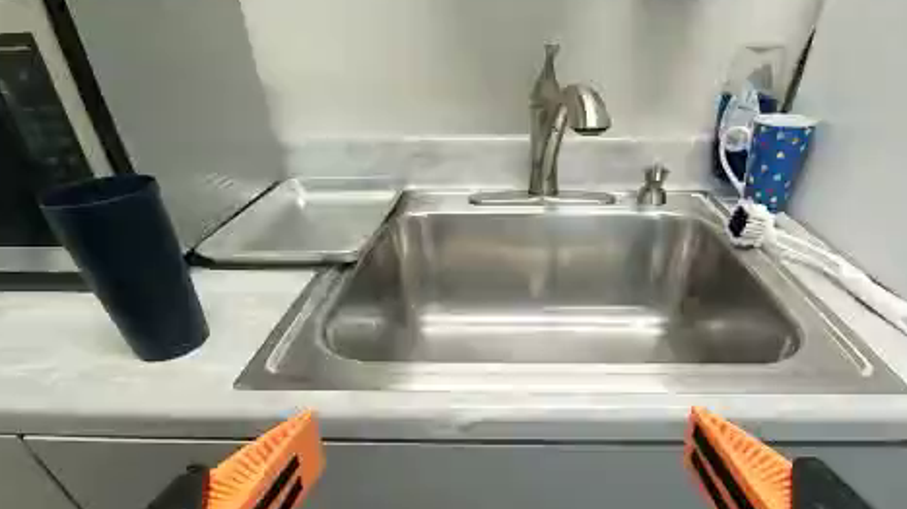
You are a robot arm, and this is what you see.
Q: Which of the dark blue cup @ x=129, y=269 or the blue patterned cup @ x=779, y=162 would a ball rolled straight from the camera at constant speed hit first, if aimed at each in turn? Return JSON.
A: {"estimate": "the dark blue cup"}
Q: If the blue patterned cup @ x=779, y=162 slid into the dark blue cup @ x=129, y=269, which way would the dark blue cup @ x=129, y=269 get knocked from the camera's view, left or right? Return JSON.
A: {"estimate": "left"}
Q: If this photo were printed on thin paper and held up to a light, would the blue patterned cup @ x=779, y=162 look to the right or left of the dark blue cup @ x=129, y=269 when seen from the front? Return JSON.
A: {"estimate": "right"}
